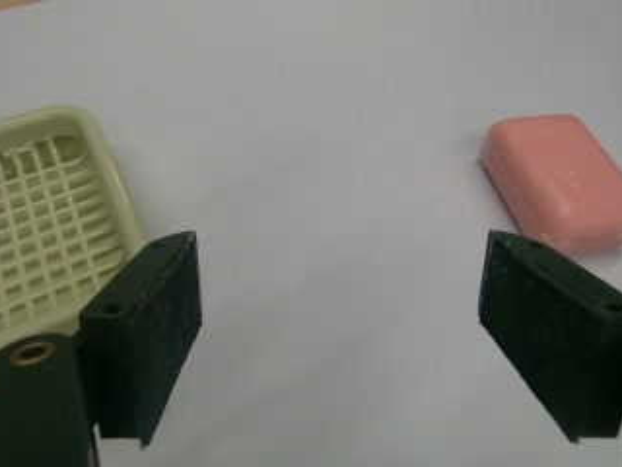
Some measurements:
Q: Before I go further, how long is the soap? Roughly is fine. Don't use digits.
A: Eight centimetres
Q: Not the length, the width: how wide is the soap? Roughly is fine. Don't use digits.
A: Six centimetres
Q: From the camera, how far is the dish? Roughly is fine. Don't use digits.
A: Nineteen centimetres
